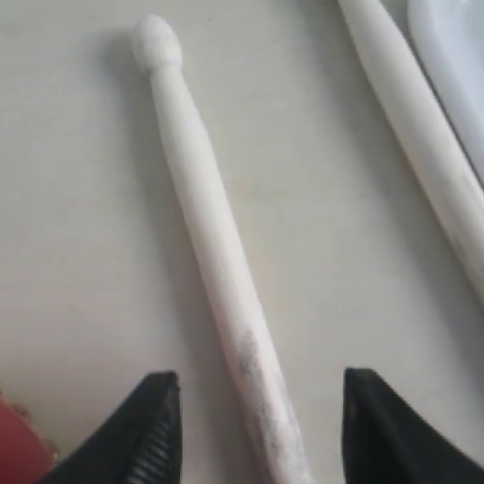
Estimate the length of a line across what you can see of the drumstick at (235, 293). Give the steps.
True span ≈ 1.3 cm
Edge pixels: (209, 302), (255, 288)
Span in pixels = √((255 − 209)² + (302 − 288)²) = 48 px
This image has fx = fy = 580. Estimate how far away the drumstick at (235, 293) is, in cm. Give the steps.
Depth = focal length × true span ÷ span in pixels = 580 × 1.3 ÷ 48 = 15.7 cm
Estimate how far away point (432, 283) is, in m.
0.161
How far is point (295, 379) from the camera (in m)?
0.160
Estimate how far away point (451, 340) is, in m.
0.160
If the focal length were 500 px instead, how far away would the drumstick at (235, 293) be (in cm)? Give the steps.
Depth = focal length × true span ÷ span in pixels = 500 × 1.3 ÷ 48 = 13.5 cm
